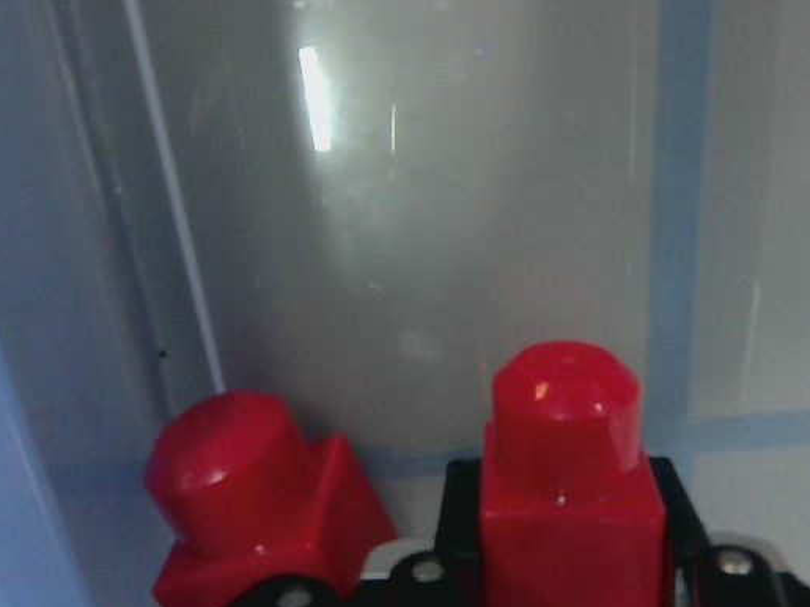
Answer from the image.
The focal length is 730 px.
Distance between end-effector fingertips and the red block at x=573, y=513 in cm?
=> about 4.4 centimeters
